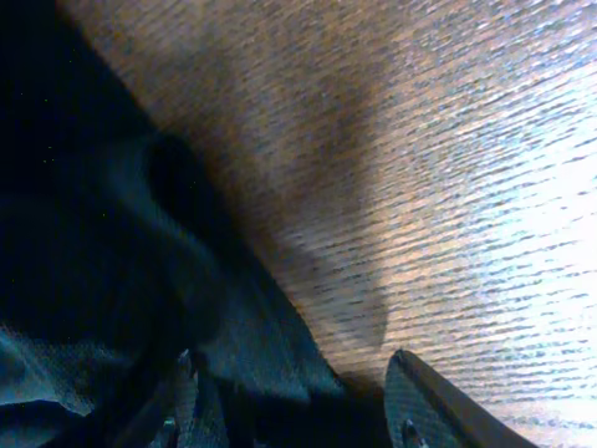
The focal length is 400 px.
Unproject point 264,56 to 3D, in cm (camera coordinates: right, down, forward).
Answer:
(-0.7, -3.3, 7.8)

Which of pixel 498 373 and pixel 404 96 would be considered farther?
pixel 498 373

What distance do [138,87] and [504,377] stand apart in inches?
4.39

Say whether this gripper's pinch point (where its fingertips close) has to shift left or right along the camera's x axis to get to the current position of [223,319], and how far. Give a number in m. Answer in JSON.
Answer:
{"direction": "left", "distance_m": 0.018}

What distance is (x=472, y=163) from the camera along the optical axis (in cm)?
7.9

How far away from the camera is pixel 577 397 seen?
100mm

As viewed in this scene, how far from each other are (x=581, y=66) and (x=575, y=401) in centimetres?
8.0

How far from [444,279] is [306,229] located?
0.110ft

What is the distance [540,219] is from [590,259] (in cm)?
1.4

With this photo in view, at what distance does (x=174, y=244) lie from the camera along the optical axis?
0.327ft

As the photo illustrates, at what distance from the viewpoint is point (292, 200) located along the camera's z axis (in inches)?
3.61

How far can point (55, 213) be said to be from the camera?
0.10 m

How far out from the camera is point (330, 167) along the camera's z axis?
86 mm

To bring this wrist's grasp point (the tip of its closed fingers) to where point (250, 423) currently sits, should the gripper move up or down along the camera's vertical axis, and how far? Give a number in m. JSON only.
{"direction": "down", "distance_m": 0.028}

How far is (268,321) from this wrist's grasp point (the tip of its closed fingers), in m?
0.02

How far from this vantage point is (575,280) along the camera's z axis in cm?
8.6

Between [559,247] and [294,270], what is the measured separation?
0.189 feet

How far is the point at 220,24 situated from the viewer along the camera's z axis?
3.06 inches

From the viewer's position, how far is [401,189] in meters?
0.09

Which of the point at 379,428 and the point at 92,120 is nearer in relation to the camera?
the point at 92,120

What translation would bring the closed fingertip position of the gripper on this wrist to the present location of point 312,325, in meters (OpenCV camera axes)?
(0.006, -0.007, 0.013)

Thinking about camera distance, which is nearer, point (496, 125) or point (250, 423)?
point (496, 125)

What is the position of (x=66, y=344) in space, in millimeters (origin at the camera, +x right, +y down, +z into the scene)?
(-60, 31, 102)

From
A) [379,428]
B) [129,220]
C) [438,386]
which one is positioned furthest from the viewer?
[379,428]

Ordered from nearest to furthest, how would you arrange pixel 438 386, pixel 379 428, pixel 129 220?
1. pixel 438 386
2. pixel 129 220
3. pixel 379 428

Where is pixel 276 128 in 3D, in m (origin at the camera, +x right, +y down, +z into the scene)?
(-0.005, -0.020, 0.085)
